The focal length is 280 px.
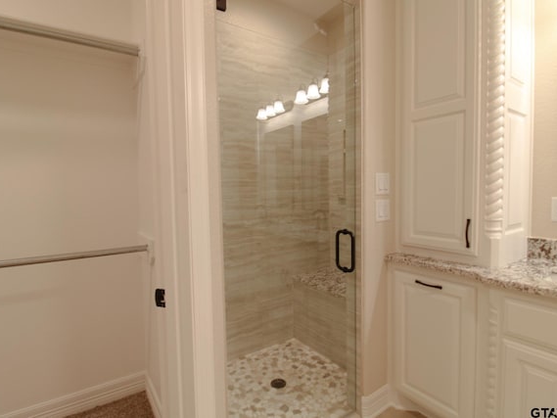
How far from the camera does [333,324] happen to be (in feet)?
7.38

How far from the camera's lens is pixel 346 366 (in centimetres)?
214

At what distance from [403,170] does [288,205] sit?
1070mm

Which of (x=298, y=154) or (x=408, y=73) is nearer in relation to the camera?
(x=408, y=73)

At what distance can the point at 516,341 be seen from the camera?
135cm

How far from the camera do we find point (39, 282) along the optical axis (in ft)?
5.50

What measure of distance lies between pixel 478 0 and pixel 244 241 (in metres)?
2.05

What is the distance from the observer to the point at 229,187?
224 centimetres

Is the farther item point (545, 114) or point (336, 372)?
point (336, 372)

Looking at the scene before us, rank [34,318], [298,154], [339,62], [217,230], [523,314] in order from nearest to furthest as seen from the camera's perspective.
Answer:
[217,230] < [523,314] < [34,318] < [339,62] < [298,154]

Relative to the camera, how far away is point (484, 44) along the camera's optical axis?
1.47 meters

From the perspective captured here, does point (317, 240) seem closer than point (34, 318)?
No

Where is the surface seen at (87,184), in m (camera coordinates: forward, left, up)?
(1.80, 1.24, 0.16)

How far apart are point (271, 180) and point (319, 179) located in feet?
1.39

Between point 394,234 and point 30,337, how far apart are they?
2344 millimetres

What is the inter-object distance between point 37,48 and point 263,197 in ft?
5.73

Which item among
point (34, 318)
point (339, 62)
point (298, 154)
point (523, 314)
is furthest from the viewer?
point (298, 154)

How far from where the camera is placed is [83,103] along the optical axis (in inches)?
69.4

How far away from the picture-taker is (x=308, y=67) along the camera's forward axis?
2.53 metres

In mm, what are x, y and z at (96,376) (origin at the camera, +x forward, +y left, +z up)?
(1852, 1215, -1114)

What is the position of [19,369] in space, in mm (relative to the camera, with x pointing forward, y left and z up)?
(1631, 1536, -949)

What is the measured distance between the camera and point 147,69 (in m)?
1.38

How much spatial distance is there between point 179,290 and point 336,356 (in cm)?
175
